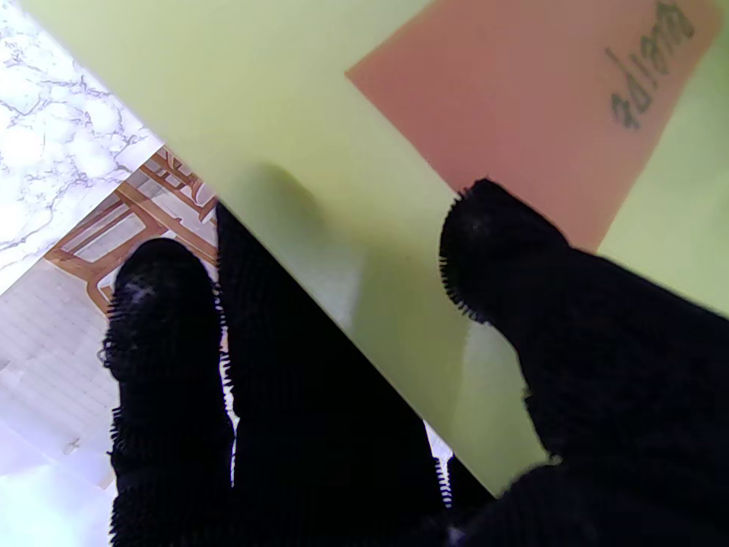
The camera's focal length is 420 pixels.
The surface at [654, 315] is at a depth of 4.8 cm.
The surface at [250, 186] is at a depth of 9.5 cm.
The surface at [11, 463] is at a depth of 46.2 cm.
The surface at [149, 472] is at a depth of 9.1 cm.
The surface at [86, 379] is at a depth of 53.8 cm.
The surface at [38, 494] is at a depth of 47.0 cm.
